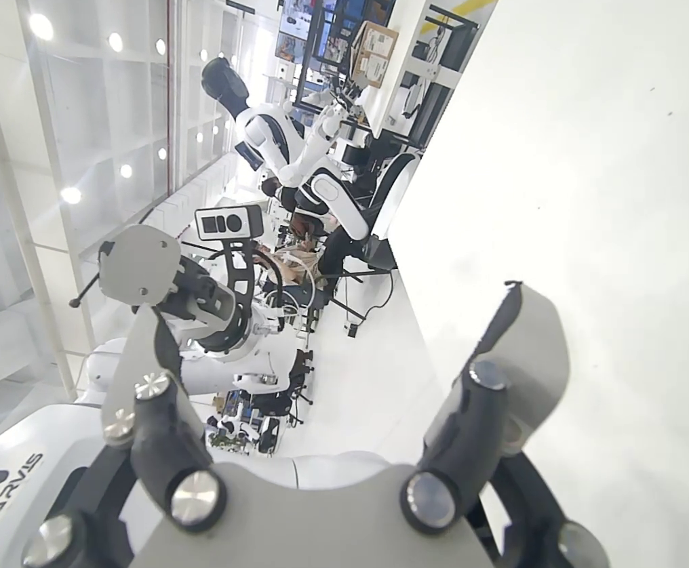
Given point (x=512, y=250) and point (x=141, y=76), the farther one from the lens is point (x=141, y=76).
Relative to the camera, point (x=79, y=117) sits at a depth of 3.64m.
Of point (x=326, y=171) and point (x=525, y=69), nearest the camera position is point (x=525, y=69).
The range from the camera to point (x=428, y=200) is 0.50m.
